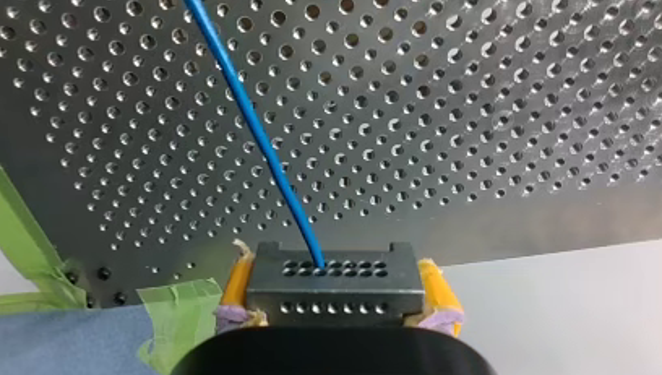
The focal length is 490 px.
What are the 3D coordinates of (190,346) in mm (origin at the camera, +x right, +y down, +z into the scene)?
(-121, 137, 417)

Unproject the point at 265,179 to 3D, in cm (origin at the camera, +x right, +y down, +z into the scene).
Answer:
(-4.8, -0.6, 35.4)

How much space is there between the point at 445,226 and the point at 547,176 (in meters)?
0.081

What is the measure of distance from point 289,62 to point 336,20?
0.125 ft

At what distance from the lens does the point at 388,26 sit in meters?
0.291

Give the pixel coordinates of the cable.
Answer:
[260, 132]

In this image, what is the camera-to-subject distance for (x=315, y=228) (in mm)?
380

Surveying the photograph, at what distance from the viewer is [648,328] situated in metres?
0.528

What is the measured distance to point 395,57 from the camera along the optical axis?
0.302 meters

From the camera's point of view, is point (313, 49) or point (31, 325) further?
point (31, 325)

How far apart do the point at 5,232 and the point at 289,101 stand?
254 millimetres

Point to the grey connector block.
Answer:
(333, 286)

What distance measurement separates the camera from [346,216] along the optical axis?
37.3cm

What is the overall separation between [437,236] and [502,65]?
0.458 ft

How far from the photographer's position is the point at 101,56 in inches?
11.88

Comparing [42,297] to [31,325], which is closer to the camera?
[42,297]

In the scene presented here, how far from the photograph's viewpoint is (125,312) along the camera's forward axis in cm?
50.0

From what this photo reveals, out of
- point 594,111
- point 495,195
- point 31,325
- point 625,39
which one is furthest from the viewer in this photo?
point 31,325

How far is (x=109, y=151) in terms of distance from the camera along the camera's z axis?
0.341 meters
